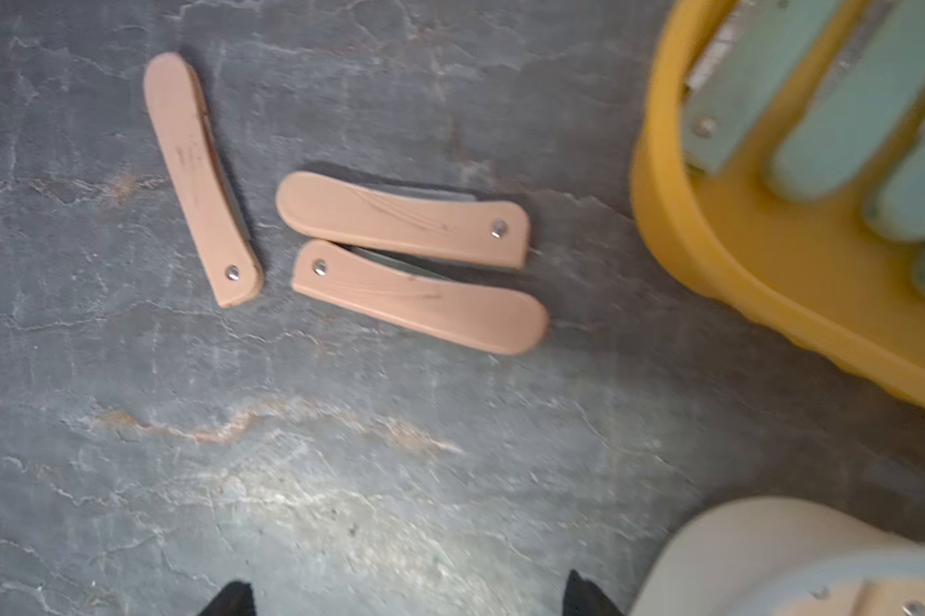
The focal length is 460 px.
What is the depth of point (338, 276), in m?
0.178
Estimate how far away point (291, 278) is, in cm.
19.1
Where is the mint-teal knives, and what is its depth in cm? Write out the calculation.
Pixel: (894, 96)
Endpoints: (867, 49), (923, 92)
Size in the image = √((923 - 867)² + (92 - 49)²) = 71 px
Actual size ≈ 2.0 cm
Depth = focal length × actual size / size in the image = 460 × 2.0 / 71 = 13.0 cm
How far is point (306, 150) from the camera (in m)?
0.185
